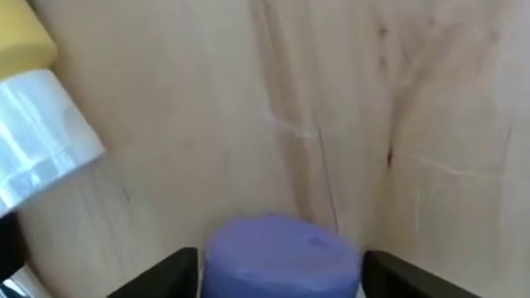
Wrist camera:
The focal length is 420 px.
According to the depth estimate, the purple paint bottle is 8.1 cm from the camera.
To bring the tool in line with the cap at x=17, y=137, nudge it left.
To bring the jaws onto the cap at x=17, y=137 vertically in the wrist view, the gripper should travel 3.8 cm up.
